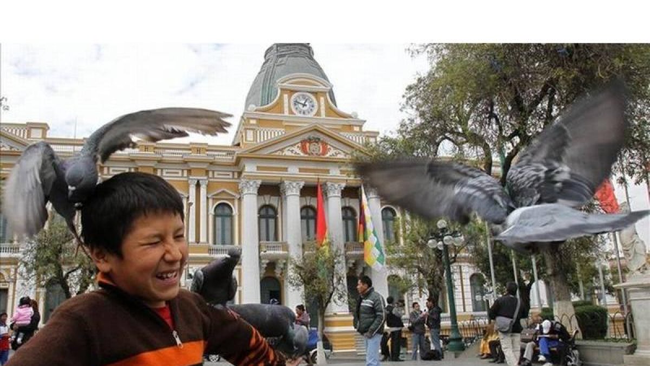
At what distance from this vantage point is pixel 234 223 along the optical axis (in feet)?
74.8

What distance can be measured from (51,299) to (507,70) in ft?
53.7

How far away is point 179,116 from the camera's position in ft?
5.32

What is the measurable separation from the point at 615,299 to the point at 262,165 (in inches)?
673

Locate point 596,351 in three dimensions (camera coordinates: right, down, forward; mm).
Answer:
(3867, 2395, 8039)

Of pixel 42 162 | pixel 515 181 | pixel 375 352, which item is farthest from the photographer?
pixel 375 352

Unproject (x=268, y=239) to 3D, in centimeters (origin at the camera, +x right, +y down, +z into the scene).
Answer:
(-228, 229, 2288)

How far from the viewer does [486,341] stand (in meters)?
11.2

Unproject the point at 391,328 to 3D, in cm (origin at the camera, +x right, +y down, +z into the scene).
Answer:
(120, 260, 1009)

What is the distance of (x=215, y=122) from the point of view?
1.67 meters

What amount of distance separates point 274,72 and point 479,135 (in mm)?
16848

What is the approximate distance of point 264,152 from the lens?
70.2ft

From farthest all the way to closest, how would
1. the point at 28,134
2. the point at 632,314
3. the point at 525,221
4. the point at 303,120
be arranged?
the point at 303,120 → the point at 28,134 → the point at 632,314 → the point at 525,221

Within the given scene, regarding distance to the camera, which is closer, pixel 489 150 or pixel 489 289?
pixel 489 150

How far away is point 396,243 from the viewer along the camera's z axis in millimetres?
20547

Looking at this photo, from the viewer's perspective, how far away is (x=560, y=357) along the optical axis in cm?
793

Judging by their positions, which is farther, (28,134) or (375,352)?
(28,134)

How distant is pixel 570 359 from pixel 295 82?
56.6 feet

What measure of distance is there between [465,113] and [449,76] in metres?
0.83

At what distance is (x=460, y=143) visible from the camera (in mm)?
10328

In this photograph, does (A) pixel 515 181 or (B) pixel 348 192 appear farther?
(B) pixel 348 192

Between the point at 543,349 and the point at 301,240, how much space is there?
46.1ft

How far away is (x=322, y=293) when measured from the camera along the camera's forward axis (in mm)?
18344
